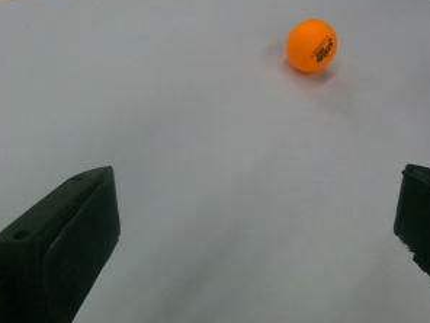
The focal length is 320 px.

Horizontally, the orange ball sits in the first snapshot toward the right.
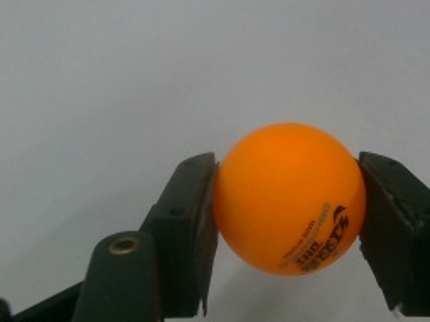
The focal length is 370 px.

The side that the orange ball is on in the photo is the right.
